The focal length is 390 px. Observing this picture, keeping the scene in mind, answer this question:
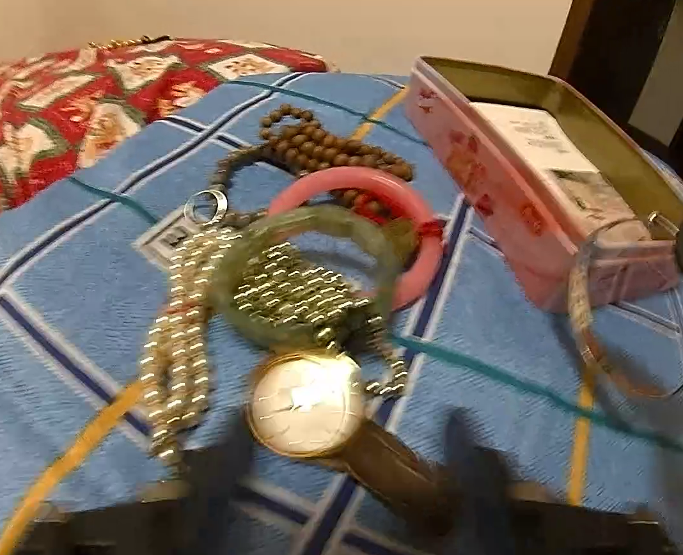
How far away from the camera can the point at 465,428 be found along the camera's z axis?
0.407ft

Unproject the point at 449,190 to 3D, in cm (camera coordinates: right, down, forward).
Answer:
(6.3, -5.2, 22.1)

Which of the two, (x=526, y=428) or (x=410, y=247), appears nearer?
(x=526, y=428)

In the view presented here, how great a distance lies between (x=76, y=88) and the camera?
0.295 metres

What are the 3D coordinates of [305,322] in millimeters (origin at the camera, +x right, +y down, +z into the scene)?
(-12, 15, 133)

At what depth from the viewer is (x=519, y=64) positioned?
104.6cm

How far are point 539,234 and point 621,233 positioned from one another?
11.9 centimetres

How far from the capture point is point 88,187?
0.172 m

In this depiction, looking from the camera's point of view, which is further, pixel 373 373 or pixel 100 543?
pixel 373 373

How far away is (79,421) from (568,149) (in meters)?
0.366

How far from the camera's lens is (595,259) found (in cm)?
13.9

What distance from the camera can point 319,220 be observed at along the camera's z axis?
0.153m

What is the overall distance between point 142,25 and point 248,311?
5.686ft

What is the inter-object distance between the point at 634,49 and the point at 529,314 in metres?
3.003

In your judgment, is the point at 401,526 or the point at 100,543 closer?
the point at 100,543

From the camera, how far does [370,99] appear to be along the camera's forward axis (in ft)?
0.918

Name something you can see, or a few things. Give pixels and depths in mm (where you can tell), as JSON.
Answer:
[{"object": "clear bangle", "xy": [590, 343]}, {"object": "watch", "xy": [305, 403], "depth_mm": 113}]

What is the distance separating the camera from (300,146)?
204 mm
